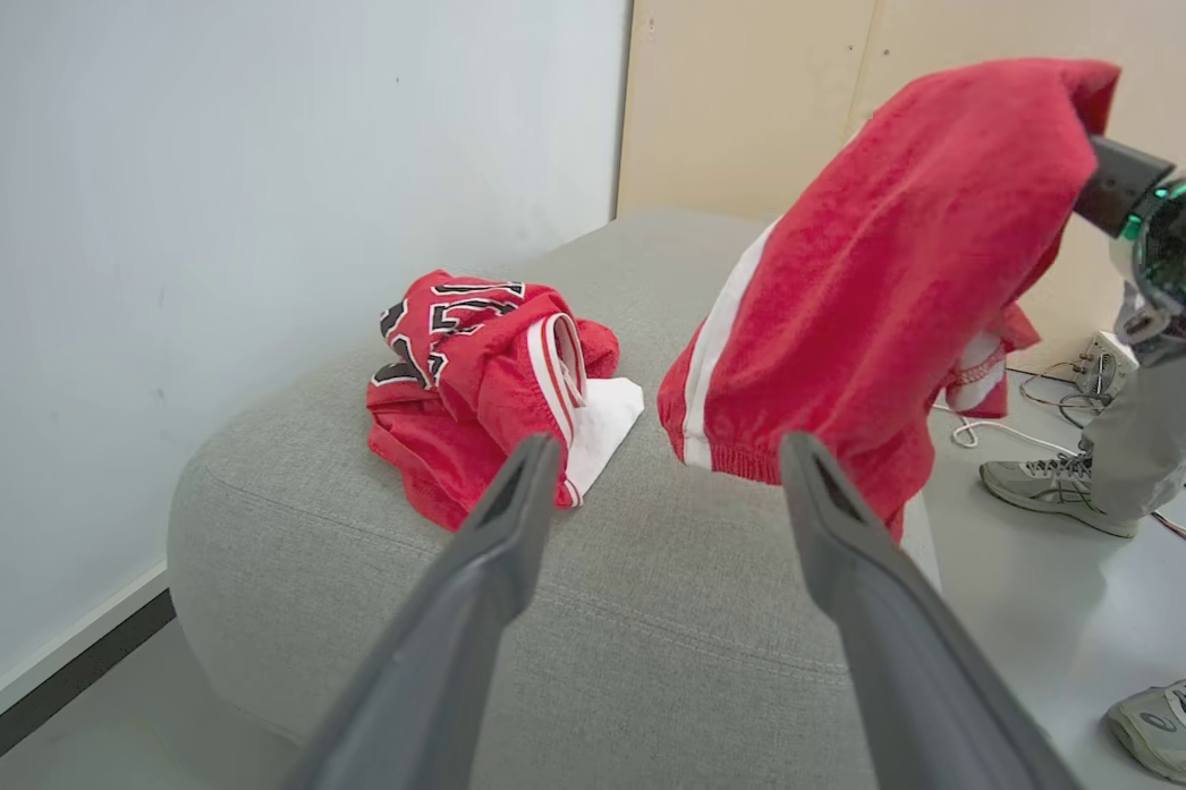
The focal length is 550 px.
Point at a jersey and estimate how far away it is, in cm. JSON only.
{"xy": [473, 383], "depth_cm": 33.1}
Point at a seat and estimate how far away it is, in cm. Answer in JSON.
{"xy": [667, 633], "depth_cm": 30.6}
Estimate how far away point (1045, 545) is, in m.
1.032
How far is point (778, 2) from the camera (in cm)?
114.6
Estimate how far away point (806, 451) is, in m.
0.098
